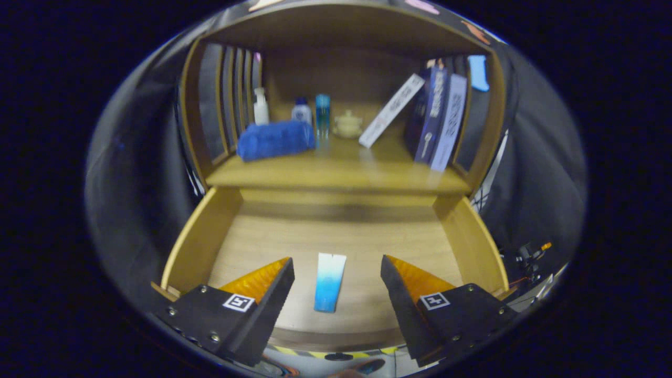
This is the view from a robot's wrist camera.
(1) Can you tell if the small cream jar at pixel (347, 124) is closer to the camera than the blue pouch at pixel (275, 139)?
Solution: no
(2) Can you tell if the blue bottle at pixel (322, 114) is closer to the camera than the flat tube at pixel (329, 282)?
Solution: no
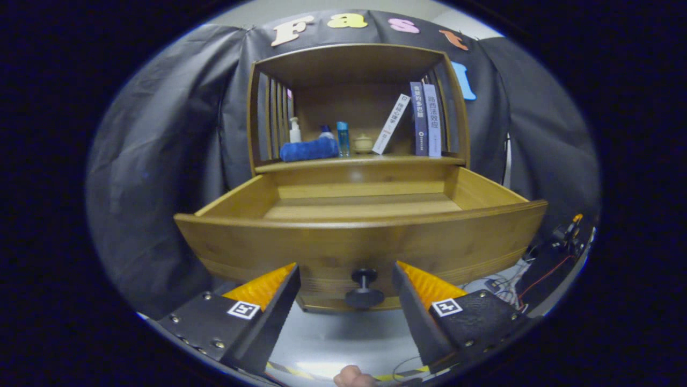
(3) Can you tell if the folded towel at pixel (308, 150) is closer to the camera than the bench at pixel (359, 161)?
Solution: no
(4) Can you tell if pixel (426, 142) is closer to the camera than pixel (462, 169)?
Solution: no
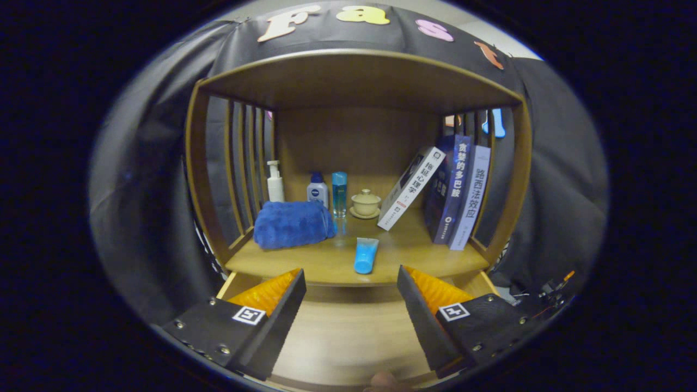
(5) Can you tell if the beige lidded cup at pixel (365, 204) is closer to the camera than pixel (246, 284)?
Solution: no
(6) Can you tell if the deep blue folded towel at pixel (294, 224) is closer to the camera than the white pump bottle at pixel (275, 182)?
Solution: yes
